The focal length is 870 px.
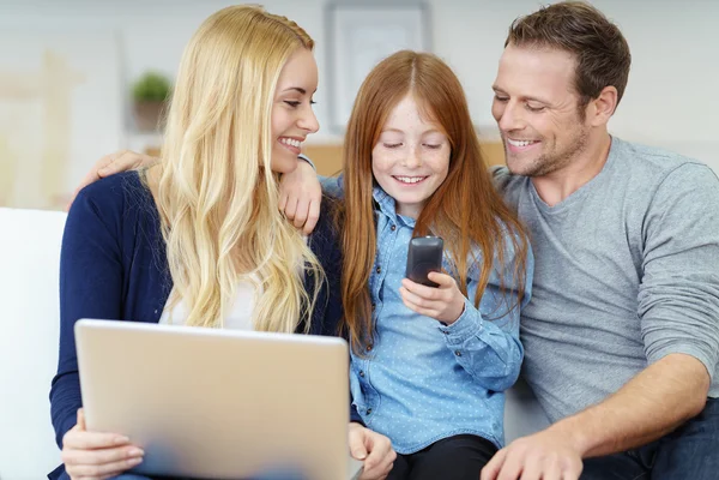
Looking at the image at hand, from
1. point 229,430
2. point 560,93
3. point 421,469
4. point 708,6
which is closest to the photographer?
point 229,430

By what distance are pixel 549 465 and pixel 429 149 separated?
0.72m

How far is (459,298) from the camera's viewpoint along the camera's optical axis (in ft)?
5.14

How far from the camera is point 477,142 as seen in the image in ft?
6.17

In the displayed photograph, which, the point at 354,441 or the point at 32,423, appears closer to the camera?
the point at 354,441

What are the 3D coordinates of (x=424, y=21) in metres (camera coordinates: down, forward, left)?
(-0.98, 3.91, -0.29)

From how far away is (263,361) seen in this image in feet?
3.78

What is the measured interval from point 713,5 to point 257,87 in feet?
9.31

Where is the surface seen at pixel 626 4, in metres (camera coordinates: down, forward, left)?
(-1.02, 3.81, -1.16)

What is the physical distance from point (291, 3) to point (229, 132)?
2.35m

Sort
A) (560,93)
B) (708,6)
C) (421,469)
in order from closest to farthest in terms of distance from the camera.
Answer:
(421,469) < (560,93) < (708,6)

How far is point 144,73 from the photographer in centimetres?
392

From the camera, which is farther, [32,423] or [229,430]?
[32,423]

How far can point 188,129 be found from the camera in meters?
1.68

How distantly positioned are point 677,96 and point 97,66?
2589mm

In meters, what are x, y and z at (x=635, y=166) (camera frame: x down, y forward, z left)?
(-0.16, 1.85, -0.58)

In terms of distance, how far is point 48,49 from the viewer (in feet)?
12.9

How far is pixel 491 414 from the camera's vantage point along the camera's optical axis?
1.74 meters

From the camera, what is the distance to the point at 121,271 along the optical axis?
1.64 metres

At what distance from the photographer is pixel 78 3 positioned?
394 centimetres

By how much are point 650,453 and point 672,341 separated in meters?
0.26

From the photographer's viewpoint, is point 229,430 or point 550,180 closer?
point 229,430

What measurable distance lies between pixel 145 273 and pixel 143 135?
2.40m
